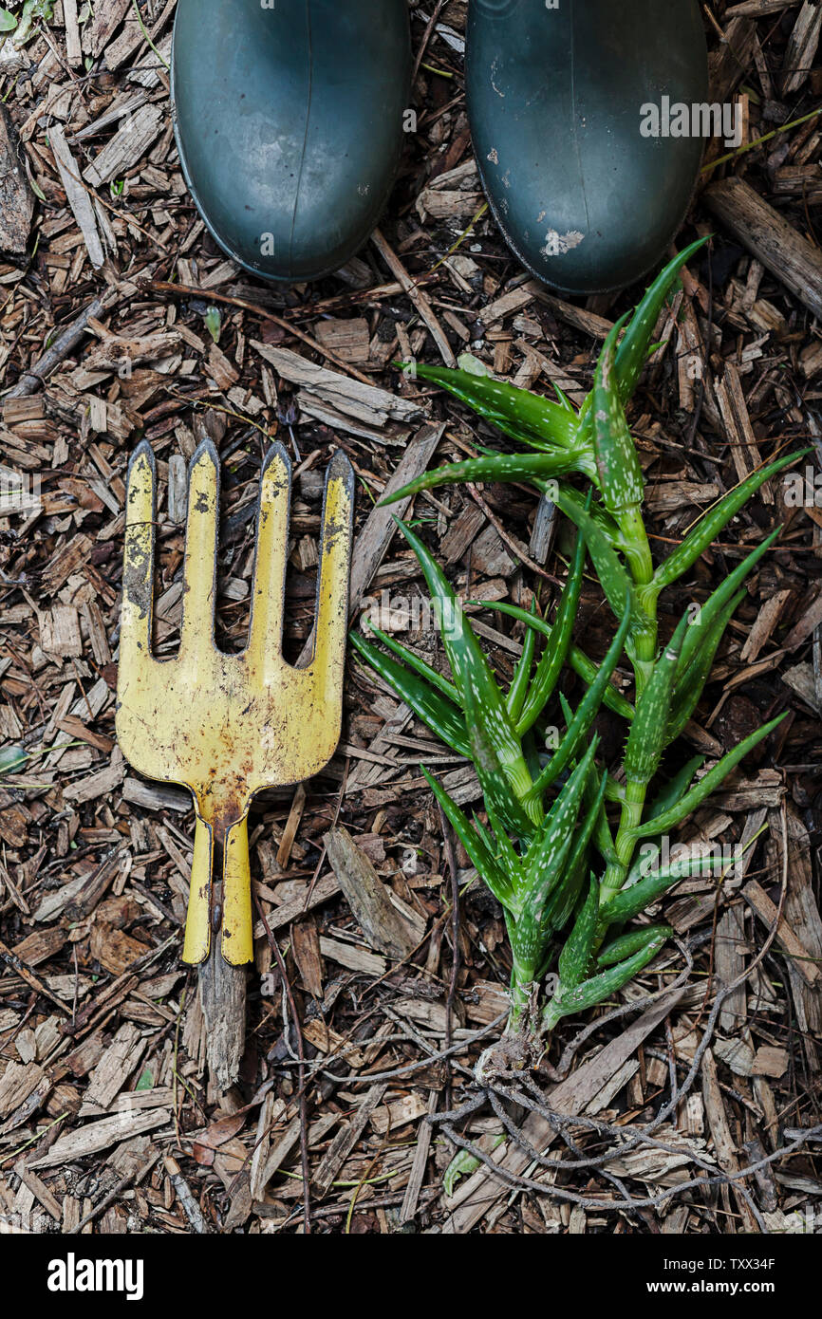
Distance of the rusty metal fork tine at (x=332, y=577) relative to the aloe vera plant at (x=497, y=733)?
A) 5.7cm
B) 11.0cm
-> B) 11.0cm
So is the spotted aloe leaf at (x=474, y=686) further from the camera than 20cm, would you say?
A) No
B) Yes
-> B) Yes
Is the gap between the camera and the yellow garden fork at (x=223, y=690) smaller than 30cm?
A) Yes
B) No
-> B) No
